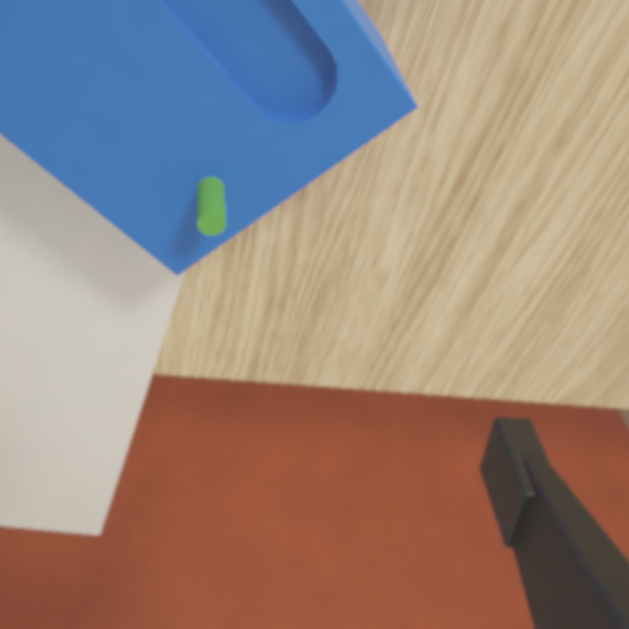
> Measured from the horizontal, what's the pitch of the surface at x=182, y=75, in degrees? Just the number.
0
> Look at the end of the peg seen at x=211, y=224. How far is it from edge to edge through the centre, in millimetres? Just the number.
7
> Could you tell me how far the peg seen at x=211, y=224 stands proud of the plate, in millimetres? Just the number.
16
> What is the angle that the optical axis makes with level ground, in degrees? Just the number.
45
